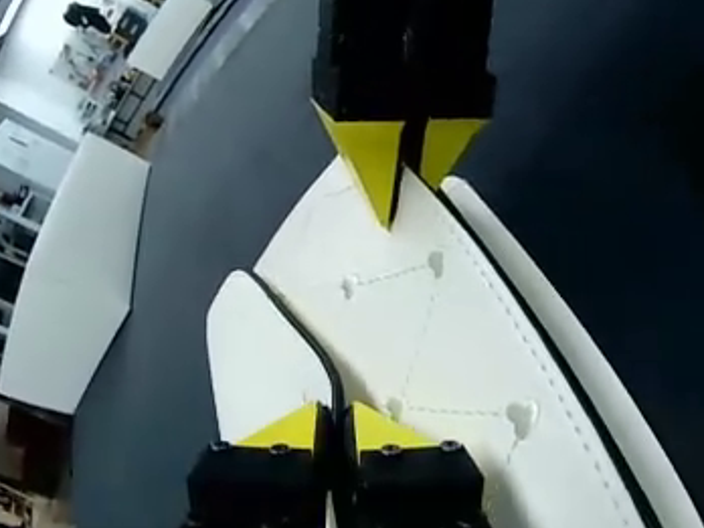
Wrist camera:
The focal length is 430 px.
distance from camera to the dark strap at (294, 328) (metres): 0.161
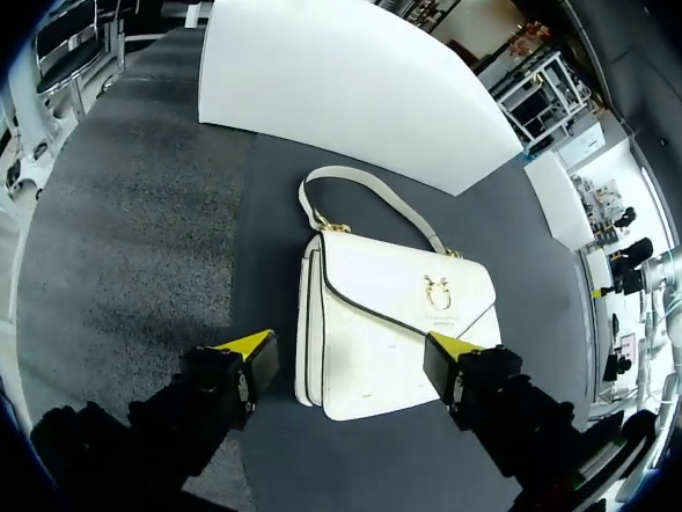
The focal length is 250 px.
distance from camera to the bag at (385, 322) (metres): 0.148
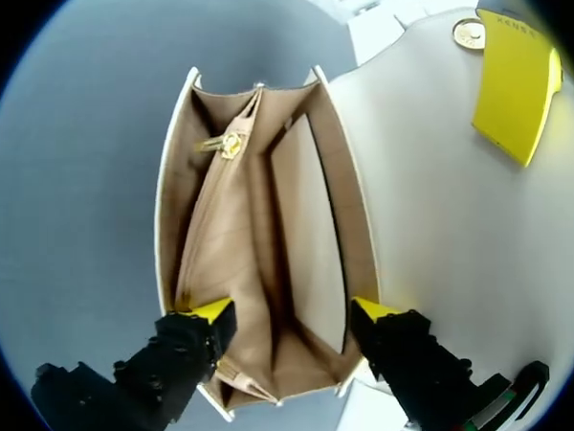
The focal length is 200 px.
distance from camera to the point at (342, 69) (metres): 0.328
